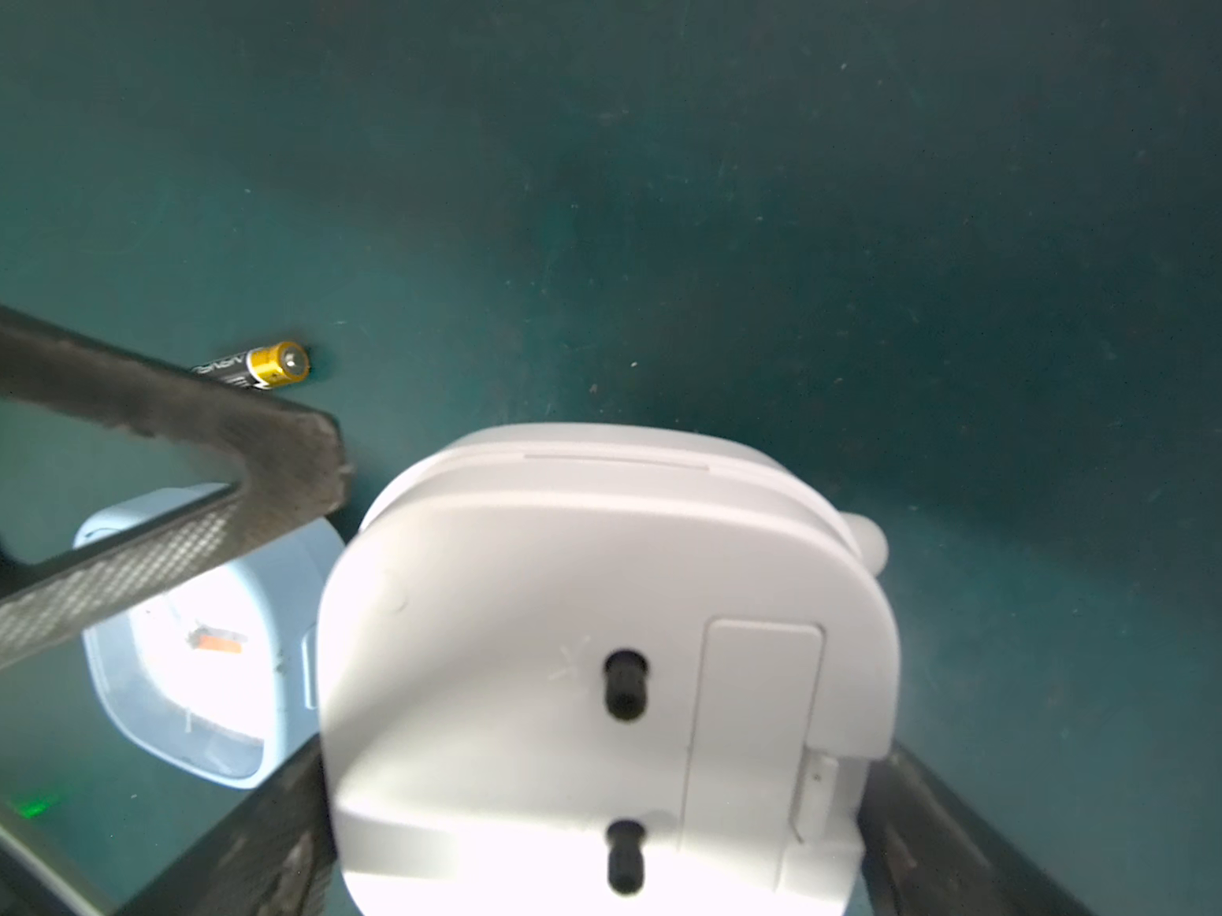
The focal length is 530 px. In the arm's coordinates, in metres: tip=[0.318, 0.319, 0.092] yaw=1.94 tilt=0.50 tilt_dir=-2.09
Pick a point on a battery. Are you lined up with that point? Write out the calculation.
Battery: at (275, 365)
Spot straight below the gripper: (586, 765)
Offset right in the image ≈ -0.139 m
Offset up in the image ≈ 0.074 m
Image right, in the arm's axes = (cos(yaw), sin(yaw)) = (cos(1.94), sin(1.94)) = (-0.361, 0.933)
Image up, in the arm's axes = (-sin(yaw), cos(yaw)) = (-0.933, -0.361)
Move = offset right × image right + offset up × image up = -0.139 × (-0.361, 0.933) + 0.074 × (-0.933, -0.361) = (-0.019, -0.156) m
Target = tip + move = (0.318, 0.319) + (-0.019, -0.156) = (0.299, 0.163) m
Length of the move = √((-0.019)² + (-0.156)²) = 0.157 m
Lined up (within 0.02 m)? 0.157 ≥ 0.02, so no
